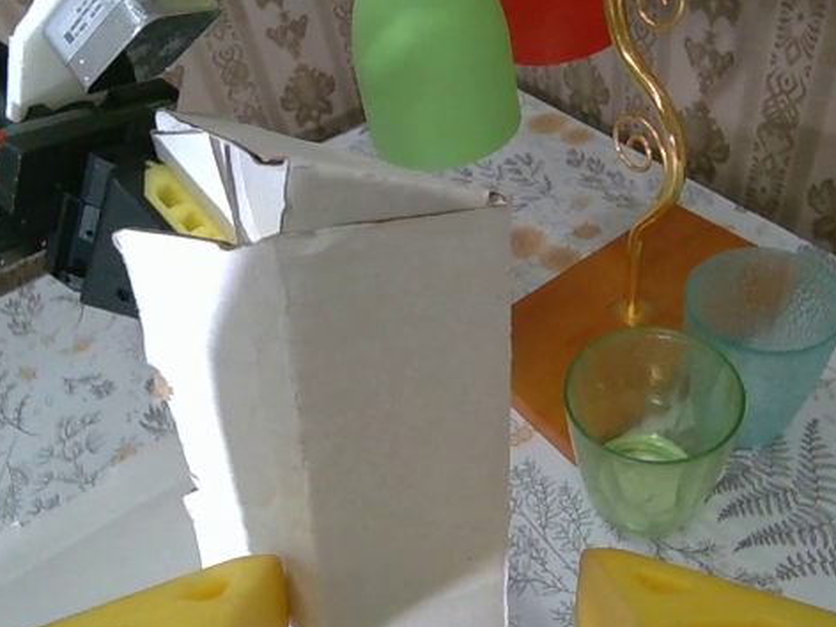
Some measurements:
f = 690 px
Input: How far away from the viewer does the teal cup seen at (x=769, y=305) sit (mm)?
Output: approximately 366 mm
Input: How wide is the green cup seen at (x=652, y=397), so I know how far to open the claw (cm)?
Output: approximately 7.7 cm
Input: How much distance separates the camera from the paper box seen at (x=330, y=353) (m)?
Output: approximately 0.077 m
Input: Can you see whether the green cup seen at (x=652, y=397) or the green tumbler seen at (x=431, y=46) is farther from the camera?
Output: the green cup
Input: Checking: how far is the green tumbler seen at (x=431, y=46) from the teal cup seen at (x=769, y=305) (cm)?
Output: approximately 22.1 cm
